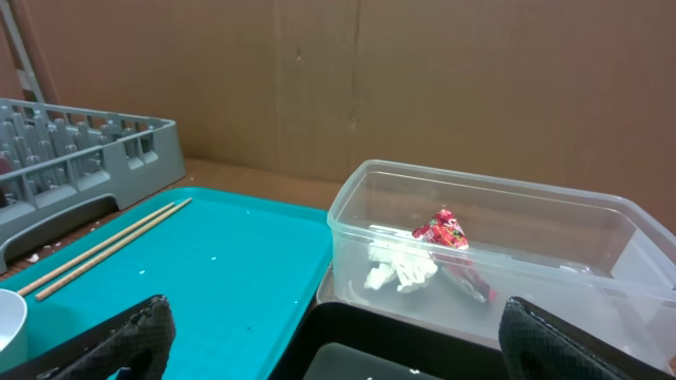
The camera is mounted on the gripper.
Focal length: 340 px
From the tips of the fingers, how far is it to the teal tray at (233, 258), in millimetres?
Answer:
About 351 mm from the teal tray.
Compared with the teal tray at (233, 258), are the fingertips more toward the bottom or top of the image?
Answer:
The fingertips are closer to the bottom edge than the teal tray at (233, 258).
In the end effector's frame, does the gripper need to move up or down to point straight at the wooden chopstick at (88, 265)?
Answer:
The gripper should go down.
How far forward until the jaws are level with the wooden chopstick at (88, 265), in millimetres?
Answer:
Approx. 240 mm.
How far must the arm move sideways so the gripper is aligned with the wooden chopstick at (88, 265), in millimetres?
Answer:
That's 281 mm to the left.
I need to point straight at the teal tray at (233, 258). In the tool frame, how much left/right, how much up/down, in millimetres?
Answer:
Move 126 mm to the left and 180 mm down.
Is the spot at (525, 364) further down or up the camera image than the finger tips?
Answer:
The spot at (525, 364) is further down in the camera image.
